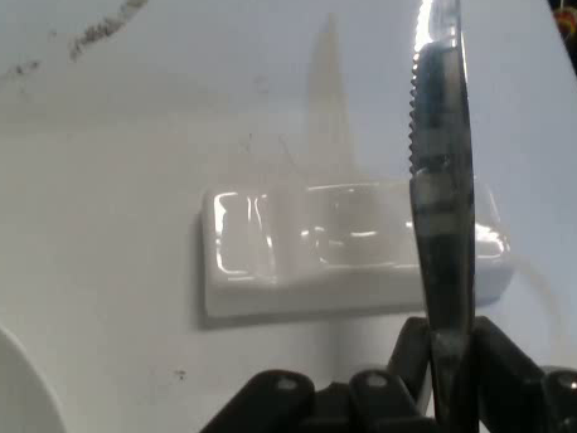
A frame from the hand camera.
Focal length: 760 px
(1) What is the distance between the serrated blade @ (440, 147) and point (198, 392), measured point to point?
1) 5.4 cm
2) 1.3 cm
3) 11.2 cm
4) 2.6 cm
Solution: 3
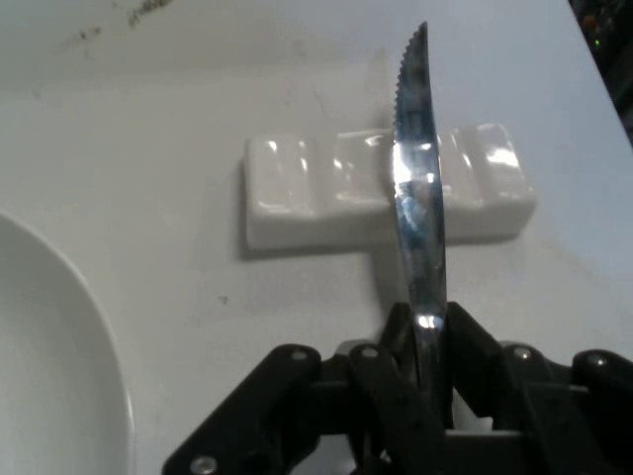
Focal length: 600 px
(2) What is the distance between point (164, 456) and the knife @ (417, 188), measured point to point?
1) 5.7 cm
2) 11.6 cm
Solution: 2
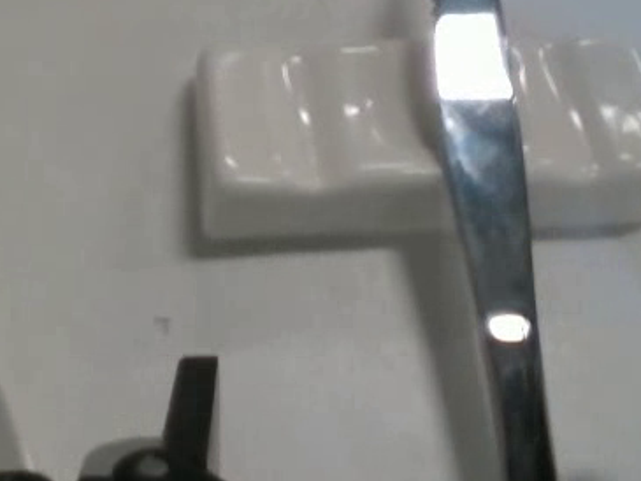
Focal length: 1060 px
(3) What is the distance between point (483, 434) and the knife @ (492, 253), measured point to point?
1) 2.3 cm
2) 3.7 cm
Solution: 2
